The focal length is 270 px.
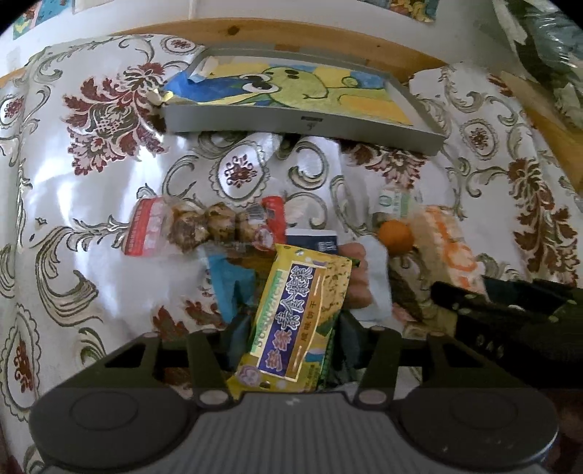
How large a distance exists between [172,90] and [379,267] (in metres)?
0.306

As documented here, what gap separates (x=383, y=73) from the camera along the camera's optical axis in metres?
0.421

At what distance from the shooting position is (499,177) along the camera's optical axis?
286 mm

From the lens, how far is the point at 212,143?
0.953 ft

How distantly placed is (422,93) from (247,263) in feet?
1.404

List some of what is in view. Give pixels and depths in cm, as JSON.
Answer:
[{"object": "dark blue box", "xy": [312, 240], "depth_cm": 23.4}, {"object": "orange fruit", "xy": [396, 236], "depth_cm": 23.8}, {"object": "floral tablecloth", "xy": [91, 175], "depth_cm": 20.4}, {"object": "grey tray", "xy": [254, 121], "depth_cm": 27.0}, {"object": "yellow cracker packet", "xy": [295, 313], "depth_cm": 14.7}]

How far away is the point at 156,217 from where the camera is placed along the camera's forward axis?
8.49 inches

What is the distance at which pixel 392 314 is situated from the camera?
201mm

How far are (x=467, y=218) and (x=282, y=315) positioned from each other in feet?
0.932

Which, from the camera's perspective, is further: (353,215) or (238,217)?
(353,215)

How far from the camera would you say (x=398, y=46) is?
1.329 feet

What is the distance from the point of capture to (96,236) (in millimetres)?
188

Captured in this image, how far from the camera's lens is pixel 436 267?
0.641 ft

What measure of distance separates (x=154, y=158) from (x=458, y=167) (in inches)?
15.72

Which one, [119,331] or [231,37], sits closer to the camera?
[119,331]

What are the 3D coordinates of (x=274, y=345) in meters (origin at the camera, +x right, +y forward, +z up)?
(-0.010, 0.137, -0.049)

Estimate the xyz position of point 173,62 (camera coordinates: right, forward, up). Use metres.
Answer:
(-0.173, 0.288, 0.273)
